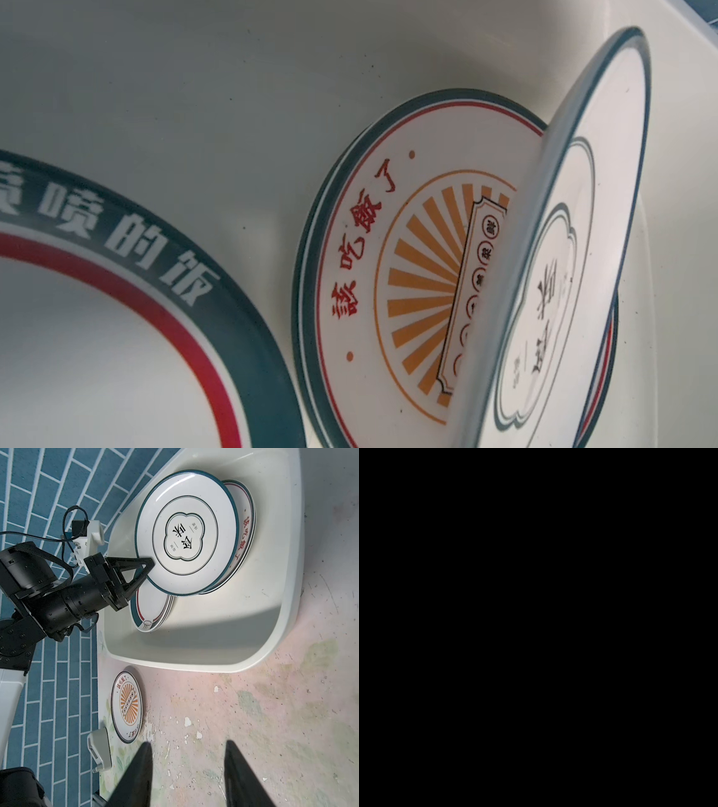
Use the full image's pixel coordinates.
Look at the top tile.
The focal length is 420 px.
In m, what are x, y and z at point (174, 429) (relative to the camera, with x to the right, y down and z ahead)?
(-0.049, 0.053, 0.127)

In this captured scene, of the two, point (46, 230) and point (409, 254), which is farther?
point (409, 254)

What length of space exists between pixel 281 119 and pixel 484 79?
0.091 meters

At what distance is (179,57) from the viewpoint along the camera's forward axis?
15.3 centimetres

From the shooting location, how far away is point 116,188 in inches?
5.71

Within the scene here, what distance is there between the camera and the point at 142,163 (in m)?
0.148

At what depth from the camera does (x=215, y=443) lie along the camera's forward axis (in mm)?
130

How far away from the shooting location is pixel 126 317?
0.412 feet

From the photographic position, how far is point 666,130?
0.204 meters

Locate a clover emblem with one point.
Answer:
(566, 237)

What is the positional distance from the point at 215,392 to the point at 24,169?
69 millimetres

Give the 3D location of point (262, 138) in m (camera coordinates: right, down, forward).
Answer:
(-0.033, -0.028, 0.164)

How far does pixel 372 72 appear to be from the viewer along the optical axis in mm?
181

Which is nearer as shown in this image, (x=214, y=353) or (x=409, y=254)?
(x=214, y=353)

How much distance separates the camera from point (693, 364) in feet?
0.726

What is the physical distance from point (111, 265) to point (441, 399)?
0.127m

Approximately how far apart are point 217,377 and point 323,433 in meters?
0.042
